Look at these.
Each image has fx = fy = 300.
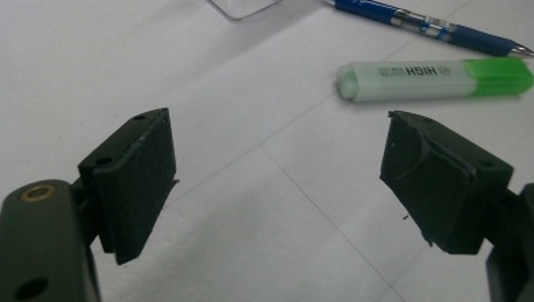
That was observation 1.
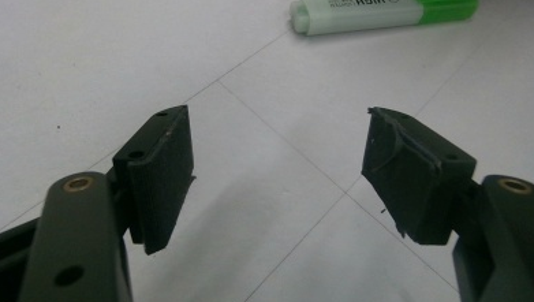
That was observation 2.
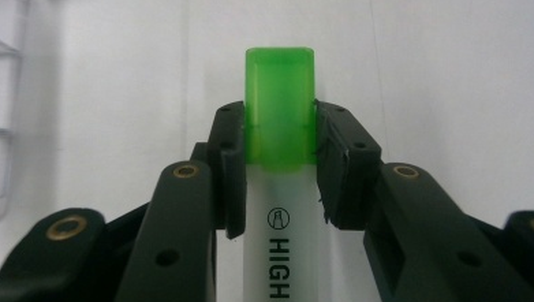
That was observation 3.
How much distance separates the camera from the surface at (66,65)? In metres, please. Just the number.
0.147
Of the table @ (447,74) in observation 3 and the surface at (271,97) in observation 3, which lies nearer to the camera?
surface at (271,97) in observation 3
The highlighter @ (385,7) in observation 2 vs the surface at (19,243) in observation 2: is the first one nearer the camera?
no
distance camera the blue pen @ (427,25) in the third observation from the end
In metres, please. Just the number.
0.213
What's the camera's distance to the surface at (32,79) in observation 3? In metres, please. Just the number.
0.146
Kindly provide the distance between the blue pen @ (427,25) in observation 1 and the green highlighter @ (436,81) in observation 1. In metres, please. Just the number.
0.060
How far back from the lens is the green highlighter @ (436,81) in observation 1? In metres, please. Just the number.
0.178
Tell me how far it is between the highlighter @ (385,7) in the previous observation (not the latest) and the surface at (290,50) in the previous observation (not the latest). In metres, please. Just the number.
0.065
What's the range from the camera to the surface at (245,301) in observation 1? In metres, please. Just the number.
0.124
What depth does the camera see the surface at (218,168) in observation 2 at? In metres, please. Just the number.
0.142
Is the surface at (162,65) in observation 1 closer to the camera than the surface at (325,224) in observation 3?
no
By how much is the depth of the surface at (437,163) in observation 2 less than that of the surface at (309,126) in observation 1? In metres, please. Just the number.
0.096
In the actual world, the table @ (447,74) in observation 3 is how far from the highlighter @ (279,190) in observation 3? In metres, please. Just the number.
0.106
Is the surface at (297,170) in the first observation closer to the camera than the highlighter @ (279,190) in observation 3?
no
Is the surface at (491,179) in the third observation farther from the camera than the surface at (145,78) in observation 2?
no
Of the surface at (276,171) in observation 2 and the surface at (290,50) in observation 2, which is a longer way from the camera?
surface at (290,50) in observation 2
